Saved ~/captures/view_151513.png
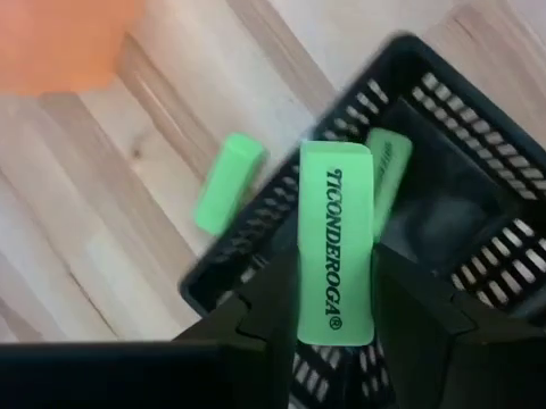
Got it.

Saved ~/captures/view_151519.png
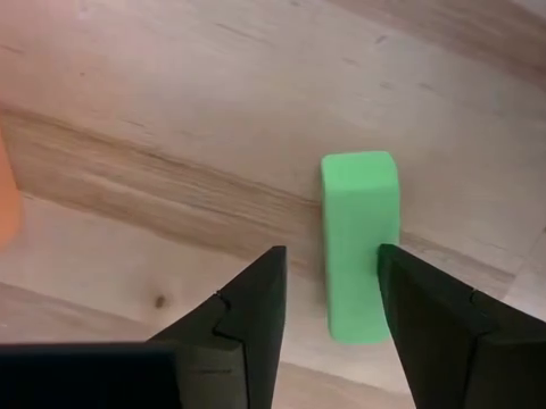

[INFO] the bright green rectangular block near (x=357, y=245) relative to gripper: 5 millimeters right / 6 millimeters up / 1 millimeter forward.
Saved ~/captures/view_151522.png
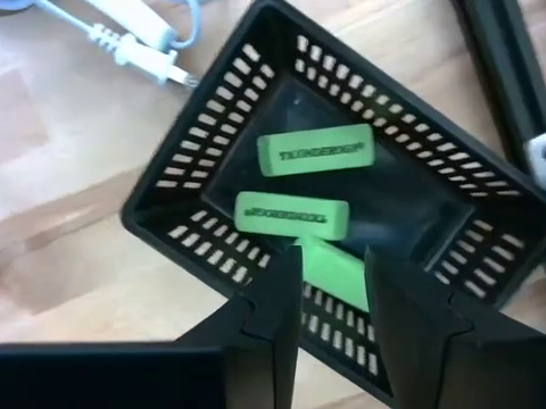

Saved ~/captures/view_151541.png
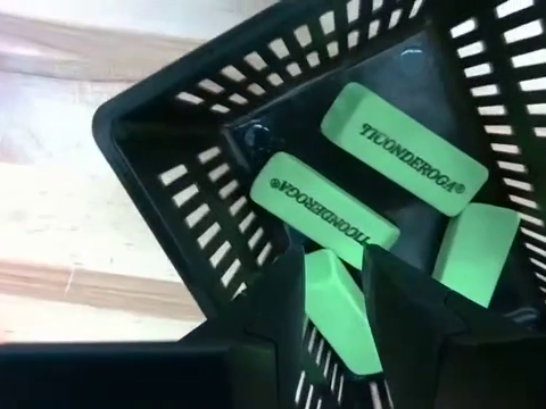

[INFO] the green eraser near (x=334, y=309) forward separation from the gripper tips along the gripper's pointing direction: 23 millimeters.
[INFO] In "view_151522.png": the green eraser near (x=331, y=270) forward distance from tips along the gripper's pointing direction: 74 millimeters.
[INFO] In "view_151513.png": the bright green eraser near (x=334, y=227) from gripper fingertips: 14 millimeters.
